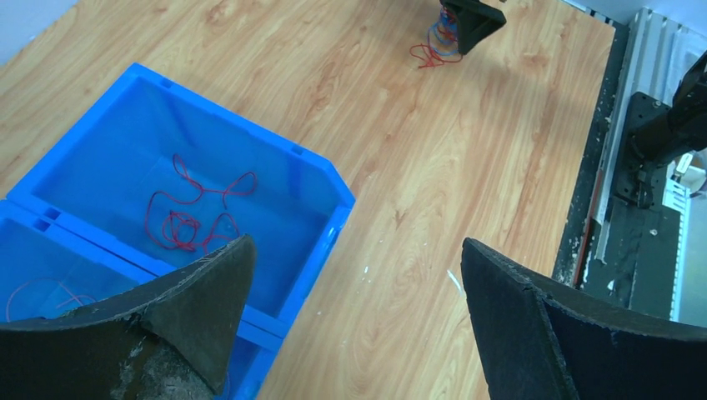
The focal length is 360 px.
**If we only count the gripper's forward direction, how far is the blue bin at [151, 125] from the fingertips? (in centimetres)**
The blue bin at [151, 125]: 21.2 centimetres.

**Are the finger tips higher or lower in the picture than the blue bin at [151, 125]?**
The finger tips are lower in the picture.

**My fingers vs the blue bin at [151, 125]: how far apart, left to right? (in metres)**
Close to 0.214 metres left.

